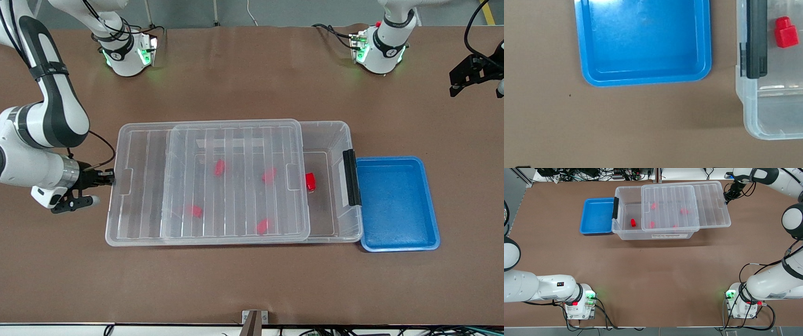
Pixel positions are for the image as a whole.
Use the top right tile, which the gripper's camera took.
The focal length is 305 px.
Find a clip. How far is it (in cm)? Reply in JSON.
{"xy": [753, 17], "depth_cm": 45.0}
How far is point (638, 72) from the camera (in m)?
0.645
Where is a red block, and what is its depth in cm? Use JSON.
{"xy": [785, 32], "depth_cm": 58.7}
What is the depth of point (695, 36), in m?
0.630
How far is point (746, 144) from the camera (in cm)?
66.9
